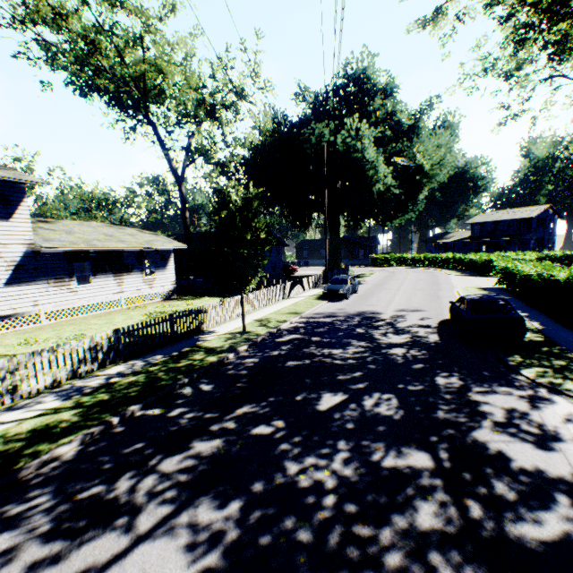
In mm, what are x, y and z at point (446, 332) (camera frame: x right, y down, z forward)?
(7143, 2061, 12805)

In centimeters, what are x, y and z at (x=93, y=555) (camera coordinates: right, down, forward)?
(-255, 355, 378)

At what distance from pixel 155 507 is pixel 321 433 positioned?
3.25 metres

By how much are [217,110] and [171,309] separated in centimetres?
2308

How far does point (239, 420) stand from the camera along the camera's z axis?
670 centimetres

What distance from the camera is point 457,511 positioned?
420cm

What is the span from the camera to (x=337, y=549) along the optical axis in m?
3.74

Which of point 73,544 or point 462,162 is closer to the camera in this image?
point 73,544

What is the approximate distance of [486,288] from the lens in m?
23.9

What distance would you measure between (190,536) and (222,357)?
6.60m

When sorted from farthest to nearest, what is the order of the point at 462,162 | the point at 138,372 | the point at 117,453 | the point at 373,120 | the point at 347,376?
the point at 462,162 → the point at 373,120 → the point at 138,372 → the point at 347,376 → the point at 117,453

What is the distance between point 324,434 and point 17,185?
797 inches

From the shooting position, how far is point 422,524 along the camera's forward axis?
13.2 feet

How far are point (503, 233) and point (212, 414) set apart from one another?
6406 centimetres

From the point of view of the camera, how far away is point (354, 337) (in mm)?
12609

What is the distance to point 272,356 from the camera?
10656mm

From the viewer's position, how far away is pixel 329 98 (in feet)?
117

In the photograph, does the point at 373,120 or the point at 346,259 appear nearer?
the point at 373,120

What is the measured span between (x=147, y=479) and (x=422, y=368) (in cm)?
793

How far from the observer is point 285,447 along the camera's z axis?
572 cm

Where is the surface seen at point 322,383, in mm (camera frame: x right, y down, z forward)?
(1057, 2832, 8352)

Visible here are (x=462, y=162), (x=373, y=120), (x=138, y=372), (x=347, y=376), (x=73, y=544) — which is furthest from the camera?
(x=462, y=162)

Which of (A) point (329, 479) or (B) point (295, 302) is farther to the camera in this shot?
(B) point (295, 302)
